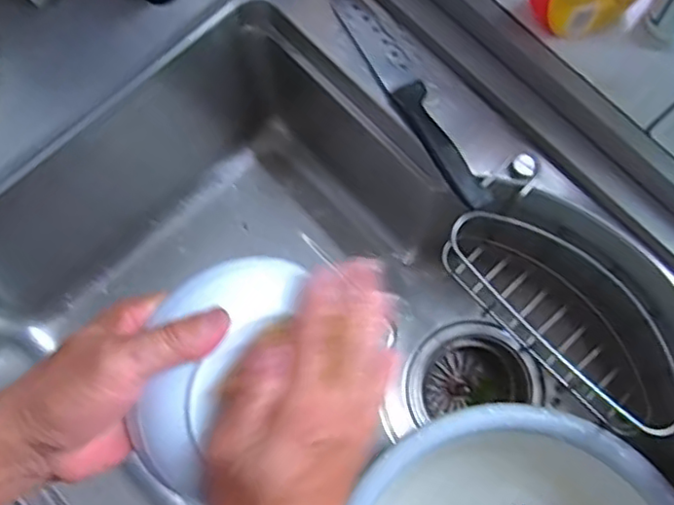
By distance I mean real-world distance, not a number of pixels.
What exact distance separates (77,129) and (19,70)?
59 millimetres

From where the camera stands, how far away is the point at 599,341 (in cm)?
55.8

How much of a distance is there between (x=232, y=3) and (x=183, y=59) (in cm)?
6.2

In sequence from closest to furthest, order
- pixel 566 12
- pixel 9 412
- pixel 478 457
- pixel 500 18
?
pixel 9 412 < pixel 566 12 < pixel 500 18 < pixel 478 457

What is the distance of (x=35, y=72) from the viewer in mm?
516

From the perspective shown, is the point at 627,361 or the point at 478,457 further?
the point at 478,457

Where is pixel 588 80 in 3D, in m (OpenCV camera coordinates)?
(0.186, -0.126, 0.474)

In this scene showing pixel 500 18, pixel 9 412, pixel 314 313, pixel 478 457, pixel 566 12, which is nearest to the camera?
pixel 9 412

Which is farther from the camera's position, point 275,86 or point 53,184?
point 275,86

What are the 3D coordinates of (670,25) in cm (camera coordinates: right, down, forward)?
(23.7, -16.0, 45.7)

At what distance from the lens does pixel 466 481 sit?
60.1 centimetres

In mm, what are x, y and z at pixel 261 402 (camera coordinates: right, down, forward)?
(-39, 79, 333)

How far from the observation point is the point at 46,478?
33.1 cm

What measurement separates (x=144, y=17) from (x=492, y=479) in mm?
511

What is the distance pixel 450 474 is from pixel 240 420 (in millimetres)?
341

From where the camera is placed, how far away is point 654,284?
20.17 inches

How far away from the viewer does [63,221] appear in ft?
1.932

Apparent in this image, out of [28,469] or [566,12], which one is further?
[566,12]

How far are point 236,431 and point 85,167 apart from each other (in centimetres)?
32.8

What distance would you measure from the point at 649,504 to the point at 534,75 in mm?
375

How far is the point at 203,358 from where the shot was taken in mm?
344

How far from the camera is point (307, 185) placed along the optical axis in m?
0.707

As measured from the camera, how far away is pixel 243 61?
1.950ft
